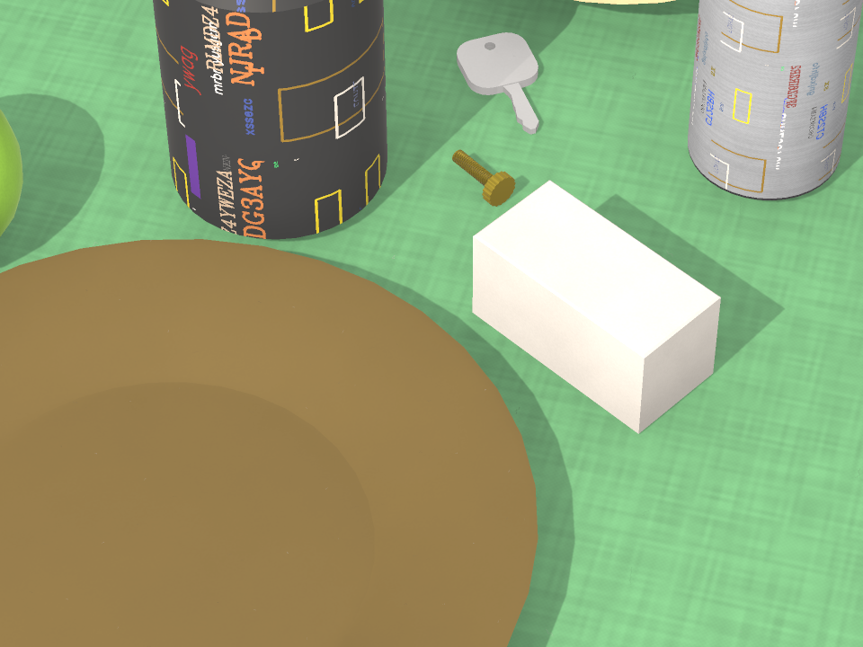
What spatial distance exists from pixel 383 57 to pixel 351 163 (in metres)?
0.04

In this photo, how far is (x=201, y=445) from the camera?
0.88 metres

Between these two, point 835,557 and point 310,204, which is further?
point 310,204

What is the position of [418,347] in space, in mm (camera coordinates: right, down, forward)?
(-4, 8, 892)

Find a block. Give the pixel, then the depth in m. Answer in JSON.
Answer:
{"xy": [594, 305], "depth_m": 0.875}

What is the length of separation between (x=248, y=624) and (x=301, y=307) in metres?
0.12

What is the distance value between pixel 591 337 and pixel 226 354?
119 mm

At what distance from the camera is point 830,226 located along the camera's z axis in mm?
950

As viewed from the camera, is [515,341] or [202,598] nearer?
[202,598]

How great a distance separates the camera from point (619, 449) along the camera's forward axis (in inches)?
34.84

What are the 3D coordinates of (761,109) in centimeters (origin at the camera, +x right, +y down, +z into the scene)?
(10.9, -7.1, 92.1)

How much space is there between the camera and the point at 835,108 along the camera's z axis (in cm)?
93.2

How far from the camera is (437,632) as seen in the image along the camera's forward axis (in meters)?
0.82

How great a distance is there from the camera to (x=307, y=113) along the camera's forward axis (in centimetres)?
89.9

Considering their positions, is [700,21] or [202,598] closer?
[202,598]

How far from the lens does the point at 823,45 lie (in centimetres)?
90.3

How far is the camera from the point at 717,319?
885 mm

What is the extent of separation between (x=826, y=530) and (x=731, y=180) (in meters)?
0.14
